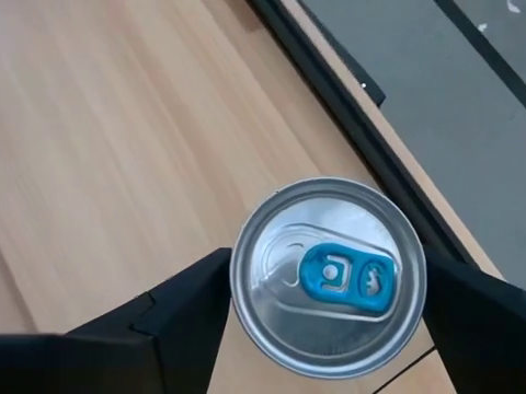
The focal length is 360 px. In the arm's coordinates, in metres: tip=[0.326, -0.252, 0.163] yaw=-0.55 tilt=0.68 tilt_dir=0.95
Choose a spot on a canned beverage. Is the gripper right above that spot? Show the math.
Canned beverage: pixel (329, 261)
Going straight down, the gripper lands at: (328, 259)
Gap right in the picture ~ -0.003 m
Gap up in the picture ~ -0.003 m
Picture right, in the arm's axes = (cos(yaw), sin(yaw)) = (cos(-0.55), sin(-0.55)) = (0.853, -0.523)
Picture up, in the arm's axes = (-sin(yaw), cos(yaw)) = (0.523, 0.853)
Move = gap right * picture right + gap up * picture up = -0.003 * (0.853, -0.523) + (-0.003) * (0.523, 0.853) = (-0.004, -0.001) m
Target = tip + move = (0.326, -0.252) + (-0.004, -0.001) = (0.322, -0.253) m
Length of the move = sqrt((-0.004)**2 + (-0.001)**2) = 0.004 m
Lined up (within 0.02 m)? 0.004 < 0.02, so yes
